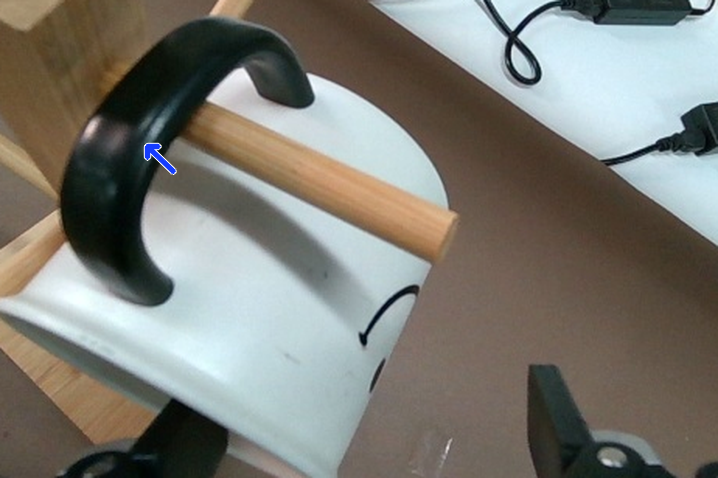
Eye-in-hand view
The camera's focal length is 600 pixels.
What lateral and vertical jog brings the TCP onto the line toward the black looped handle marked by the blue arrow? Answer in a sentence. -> The in-plane displacement between the gripper axis and the black looped handle marked by the blue arrow amounts to 34 mm to the left and 70 mm up.
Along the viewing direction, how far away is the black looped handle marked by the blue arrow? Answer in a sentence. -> The distance from the camera to the black looped handle marked by the blue arrow is 100 mm.
